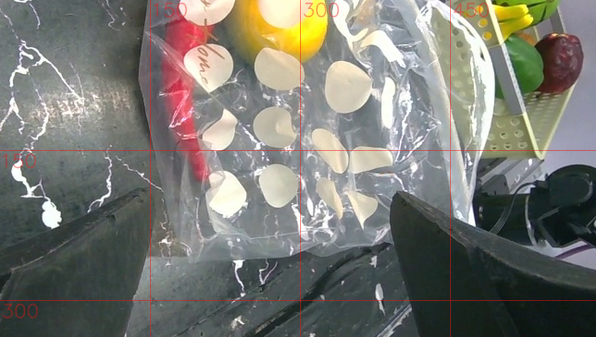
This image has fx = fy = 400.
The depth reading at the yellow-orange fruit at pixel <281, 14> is 20.5cm.
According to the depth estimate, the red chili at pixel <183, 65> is 20.7cm from the camera.
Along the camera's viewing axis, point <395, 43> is 25.4cm out.
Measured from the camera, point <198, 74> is 21.4cm away.
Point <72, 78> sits 20.6cm from the camera.
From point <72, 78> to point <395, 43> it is 19.2cm.
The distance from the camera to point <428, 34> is 26.1cm.
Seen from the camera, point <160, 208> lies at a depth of 23.5cm.
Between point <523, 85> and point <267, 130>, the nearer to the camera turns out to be point <267, 130>.
